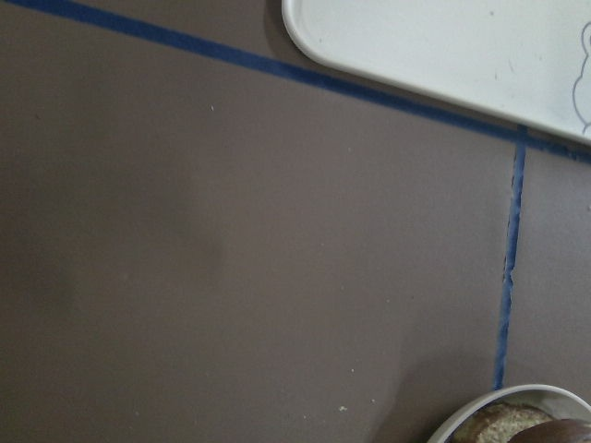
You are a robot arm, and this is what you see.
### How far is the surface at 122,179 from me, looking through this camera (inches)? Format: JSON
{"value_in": 9.0}

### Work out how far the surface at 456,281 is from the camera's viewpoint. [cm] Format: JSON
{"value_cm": 30.0}

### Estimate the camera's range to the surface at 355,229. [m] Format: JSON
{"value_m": 0.274}

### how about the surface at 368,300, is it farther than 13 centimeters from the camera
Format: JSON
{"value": true}

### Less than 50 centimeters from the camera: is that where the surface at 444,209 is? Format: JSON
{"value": true}

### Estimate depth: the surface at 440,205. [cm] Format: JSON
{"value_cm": 29.7}

